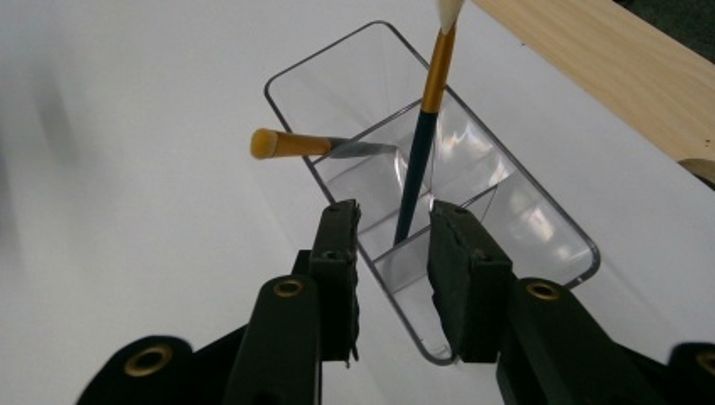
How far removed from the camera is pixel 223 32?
1.030 ft

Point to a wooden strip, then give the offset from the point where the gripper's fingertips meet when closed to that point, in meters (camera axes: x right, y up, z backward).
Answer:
[607,58], offset (0.190, 0.123, -0.174)

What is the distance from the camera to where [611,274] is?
199 millimetres

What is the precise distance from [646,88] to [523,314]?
11.84 inches

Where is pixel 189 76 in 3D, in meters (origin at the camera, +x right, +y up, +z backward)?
(-0.138, 0.105, -0.301)

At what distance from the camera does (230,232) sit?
0.241 metres

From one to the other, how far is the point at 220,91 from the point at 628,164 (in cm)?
29.1

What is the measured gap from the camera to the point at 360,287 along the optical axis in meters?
0.215

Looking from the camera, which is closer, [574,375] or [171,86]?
[574,375]

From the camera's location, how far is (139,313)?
0.753 feet

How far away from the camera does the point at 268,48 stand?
299 millimetres

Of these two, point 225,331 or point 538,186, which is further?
point 225,331

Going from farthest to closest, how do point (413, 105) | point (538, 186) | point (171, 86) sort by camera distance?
1. point (171, 86)
2. point (413, 105)
3. point (538, 186)

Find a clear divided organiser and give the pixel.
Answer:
(540,203)

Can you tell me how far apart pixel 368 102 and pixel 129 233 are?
0.191 meters

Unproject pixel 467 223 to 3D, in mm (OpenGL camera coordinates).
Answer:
(28, -5, -90)

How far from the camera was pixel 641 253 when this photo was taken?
0.201 metres

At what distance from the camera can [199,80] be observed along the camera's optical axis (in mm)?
297

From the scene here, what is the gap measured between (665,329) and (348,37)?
0.213 meters

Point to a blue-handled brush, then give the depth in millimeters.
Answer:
(419, 159), 153 millimeters
